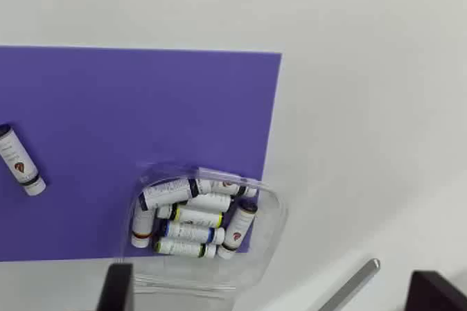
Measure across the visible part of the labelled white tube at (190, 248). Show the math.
Actual span ≈ 7.8 cm
Edge pixels: (154, 245), (215, 251)
Span in the image = sqrt((215 - 154)^2 + (251 - 245)^2) = 61 px
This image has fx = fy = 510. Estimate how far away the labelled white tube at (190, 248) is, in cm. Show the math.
Distance from the camera = focal length * actual span / span in the image = 510 * 7.8 / 61 = 65.2 cm
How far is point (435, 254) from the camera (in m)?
0.739
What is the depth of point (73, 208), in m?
0.592
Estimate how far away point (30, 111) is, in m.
0.517
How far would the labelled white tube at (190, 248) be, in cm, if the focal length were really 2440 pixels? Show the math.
Distance from the camera = focal length * actual span / span in the image = 2440 * 7.8 / 61 = 312.0 cm
